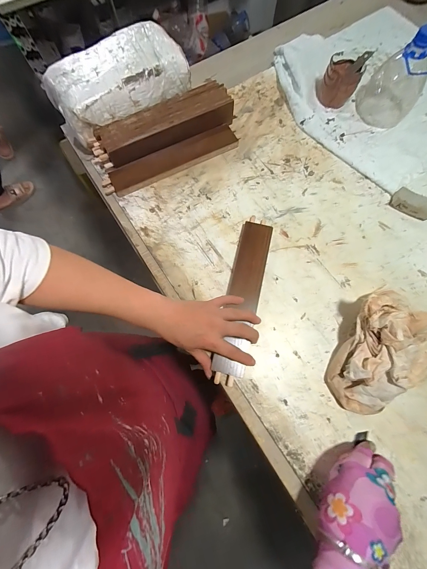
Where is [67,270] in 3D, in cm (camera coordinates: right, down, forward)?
(-17.4, -1.7, 29.2)

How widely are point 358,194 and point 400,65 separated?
24.3 centimetres

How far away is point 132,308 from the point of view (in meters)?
0.320

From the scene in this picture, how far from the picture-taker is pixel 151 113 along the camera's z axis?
45.7 cm

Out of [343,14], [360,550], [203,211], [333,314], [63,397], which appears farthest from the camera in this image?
[343,14]

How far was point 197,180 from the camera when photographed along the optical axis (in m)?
0.476

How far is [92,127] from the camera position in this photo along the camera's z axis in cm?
44.4

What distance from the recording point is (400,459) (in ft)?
1.138

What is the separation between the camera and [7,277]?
0.826ft

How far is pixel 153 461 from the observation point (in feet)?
0.654

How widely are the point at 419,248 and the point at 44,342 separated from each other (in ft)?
1.868

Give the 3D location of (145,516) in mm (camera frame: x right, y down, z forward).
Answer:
(-49, 166, 175)

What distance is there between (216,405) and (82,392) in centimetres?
105.2

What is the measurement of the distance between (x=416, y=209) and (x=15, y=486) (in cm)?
62.1

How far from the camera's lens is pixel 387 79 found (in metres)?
0.474

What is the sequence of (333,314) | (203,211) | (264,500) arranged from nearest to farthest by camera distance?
1. (333,314)
2. (203,211)
3. (264,500)

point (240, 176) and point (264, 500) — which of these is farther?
point (264, 500)

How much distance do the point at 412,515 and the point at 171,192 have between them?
0.616m

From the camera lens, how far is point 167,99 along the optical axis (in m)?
0.476

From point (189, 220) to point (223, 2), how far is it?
5.141 feet

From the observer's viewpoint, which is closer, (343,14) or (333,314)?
(333,314)

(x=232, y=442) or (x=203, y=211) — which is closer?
(x=203, y=211)

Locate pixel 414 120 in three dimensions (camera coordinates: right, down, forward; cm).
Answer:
(42.6, -34.7, 51.7)
